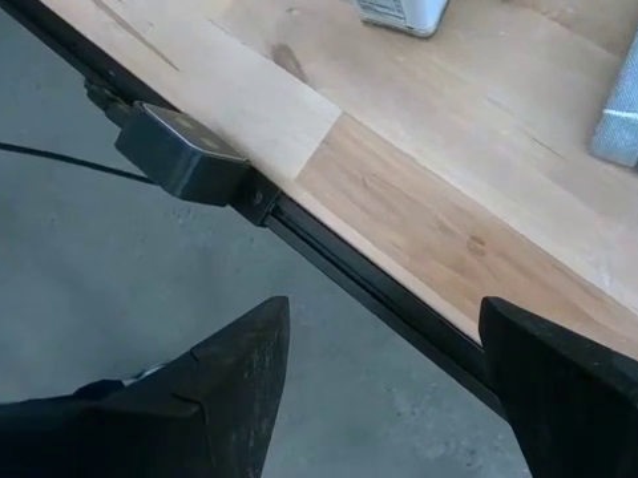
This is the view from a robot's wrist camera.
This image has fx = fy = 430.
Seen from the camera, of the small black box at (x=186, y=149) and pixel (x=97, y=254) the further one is pixel (x=97, y=254).
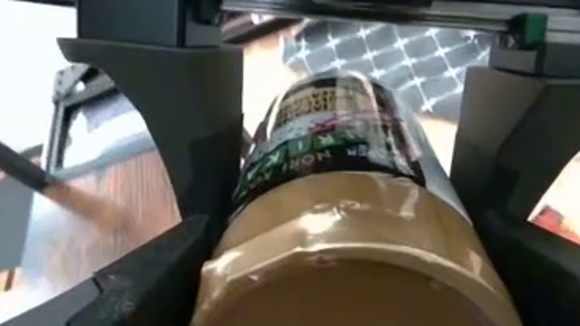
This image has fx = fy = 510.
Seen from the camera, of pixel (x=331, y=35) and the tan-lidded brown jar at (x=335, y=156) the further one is pixel (x=331, y=35).
